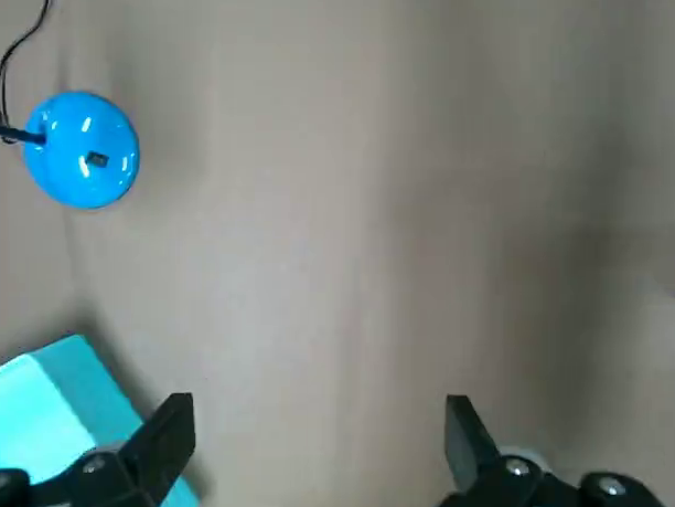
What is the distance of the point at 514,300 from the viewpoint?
0.568m

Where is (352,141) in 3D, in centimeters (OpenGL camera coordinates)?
(1.9, 14.0, -54.1)

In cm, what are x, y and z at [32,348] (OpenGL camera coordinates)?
(-42.2, -13.2, -59.2)

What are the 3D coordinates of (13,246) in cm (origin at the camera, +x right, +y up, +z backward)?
(-43.0, 0.9, -57.1)

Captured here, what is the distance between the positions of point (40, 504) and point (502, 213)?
1.793ft

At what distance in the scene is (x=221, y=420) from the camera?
604 mm

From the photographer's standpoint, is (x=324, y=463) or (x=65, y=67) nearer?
(x=65, y=67)

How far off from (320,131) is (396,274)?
0.207 meters

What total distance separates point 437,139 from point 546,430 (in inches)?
17.10

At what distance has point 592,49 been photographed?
519mm

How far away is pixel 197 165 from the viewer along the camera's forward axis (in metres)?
0.550

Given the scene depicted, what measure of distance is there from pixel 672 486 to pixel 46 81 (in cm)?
101.5

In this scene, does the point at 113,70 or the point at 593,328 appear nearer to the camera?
the point at 113,70

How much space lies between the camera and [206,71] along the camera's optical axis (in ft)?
1.746

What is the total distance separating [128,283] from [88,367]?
120mm

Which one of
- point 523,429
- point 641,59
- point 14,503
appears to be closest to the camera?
point 14,503

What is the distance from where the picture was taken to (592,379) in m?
0.582

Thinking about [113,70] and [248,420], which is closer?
[113,70]

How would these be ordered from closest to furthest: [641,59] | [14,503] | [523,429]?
1. [14,503]
2. [641,59]
3. [523,429]

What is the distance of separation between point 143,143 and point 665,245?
691 mm

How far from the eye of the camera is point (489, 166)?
0.542 metres

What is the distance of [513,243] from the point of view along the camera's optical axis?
557 mm

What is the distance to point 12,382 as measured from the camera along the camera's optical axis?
59.1 cm
